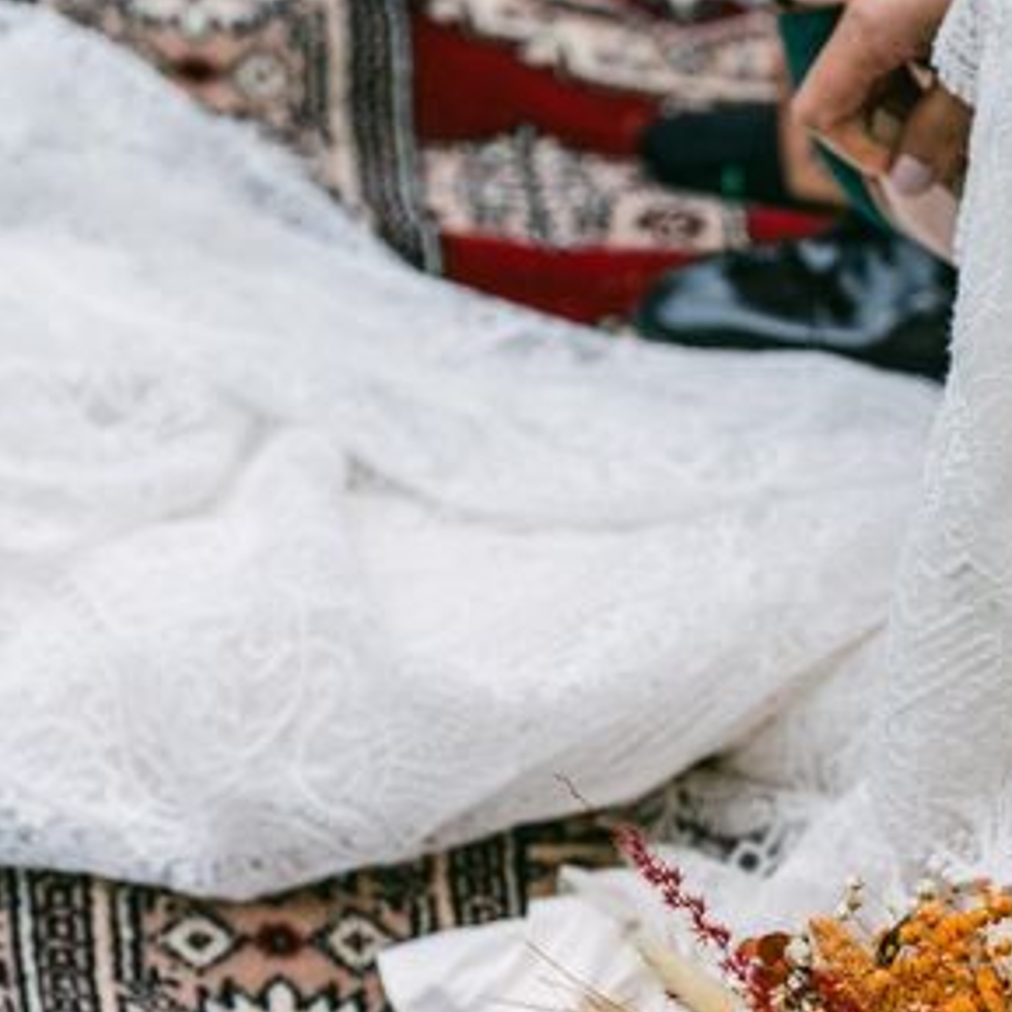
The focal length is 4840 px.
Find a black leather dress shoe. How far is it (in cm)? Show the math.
Pixel: (814, 299)
Endpoints: (646, 299), (954, 302)
Size in pixels = √((954 - 646)² + (302 - 299)²) = 308 px
Real size ≈ 18.0 cm
Depth = focal length · real size / size in pixels = 4840 · 18.0 / 308 = 282.9 cm
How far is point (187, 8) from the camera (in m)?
3.051
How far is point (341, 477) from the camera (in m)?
2.552
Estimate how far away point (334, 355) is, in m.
2.638
